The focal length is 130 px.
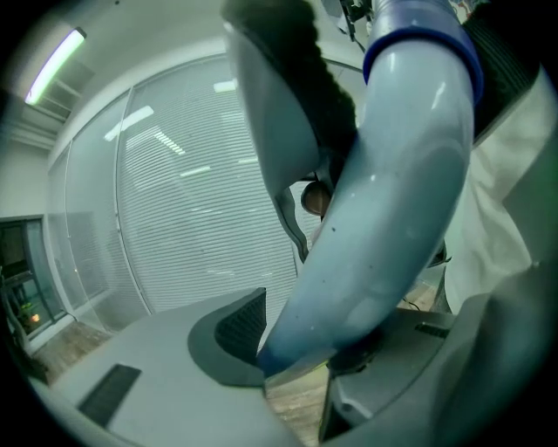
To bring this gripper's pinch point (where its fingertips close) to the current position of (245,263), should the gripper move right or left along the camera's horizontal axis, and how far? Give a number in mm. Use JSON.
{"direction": "left", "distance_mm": 235}

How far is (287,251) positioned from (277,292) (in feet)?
0.990

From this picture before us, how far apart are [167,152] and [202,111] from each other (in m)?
0.353

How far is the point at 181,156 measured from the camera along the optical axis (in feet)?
2.127

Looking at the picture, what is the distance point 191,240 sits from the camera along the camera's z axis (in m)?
0.707

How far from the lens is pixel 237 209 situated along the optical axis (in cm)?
73.7

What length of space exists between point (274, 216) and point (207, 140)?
0.639 metres

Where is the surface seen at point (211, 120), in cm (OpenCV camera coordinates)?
(-45.4, -66.3, 65.2)

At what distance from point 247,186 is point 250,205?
0.114 metres

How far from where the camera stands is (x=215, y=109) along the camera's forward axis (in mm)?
646

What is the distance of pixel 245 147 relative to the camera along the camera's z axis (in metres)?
0.707

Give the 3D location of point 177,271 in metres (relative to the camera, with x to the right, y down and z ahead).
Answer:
(-0.691, 0.310, 0.705)

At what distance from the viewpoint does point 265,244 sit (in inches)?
30.75

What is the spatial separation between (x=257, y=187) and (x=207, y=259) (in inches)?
21.05

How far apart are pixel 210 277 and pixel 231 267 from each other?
159mm

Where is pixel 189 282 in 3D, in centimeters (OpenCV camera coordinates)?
(-61.4, 38.7, 72.4)

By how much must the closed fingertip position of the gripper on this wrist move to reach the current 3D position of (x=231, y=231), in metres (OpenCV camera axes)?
(-0.308, -0.007, 0.632)

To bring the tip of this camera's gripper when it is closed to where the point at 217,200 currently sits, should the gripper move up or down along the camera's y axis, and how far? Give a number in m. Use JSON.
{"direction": "up", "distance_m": 0.190}

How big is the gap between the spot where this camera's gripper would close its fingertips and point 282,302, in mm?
879

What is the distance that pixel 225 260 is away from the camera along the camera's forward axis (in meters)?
0.750

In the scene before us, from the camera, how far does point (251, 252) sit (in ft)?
2.533

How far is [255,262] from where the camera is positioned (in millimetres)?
781
